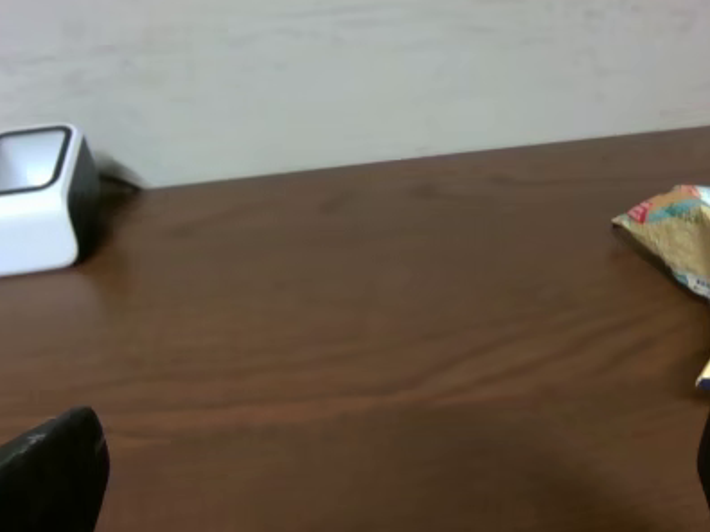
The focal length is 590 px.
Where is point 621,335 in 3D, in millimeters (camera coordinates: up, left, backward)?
(-43, -165, -352)

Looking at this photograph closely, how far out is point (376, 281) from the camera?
1.395ft

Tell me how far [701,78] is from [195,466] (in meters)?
0.61

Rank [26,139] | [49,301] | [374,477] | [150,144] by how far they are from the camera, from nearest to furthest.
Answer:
[374,477] → [49,301] → [26,139] → [150,144]

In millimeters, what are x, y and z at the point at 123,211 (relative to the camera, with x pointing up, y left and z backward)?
(52, 216, -559)

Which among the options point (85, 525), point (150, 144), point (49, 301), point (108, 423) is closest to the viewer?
point (85, 525)

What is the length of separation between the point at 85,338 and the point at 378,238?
0.735 ft

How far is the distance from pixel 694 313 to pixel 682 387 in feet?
0.24

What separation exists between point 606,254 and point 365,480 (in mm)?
260

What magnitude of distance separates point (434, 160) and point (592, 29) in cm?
20.0

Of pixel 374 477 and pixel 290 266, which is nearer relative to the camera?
pixel 374 477

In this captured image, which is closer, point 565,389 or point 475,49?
point 565,389

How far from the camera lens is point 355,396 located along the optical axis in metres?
0.33

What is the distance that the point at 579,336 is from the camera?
1.162 feet

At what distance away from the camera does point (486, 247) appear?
452 mm

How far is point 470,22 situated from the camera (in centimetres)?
53.2

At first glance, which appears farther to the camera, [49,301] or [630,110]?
[630,110]

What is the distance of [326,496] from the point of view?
281 millimetres

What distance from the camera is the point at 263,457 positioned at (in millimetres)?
304

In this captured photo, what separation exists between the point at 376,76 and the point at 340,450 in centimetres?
37.0

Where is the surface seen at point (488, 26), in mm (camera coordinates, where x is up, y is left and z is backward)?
(226, -126, -535)

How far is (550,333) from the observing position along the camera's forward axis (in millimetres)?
360

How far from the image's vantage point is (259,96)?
547 mm
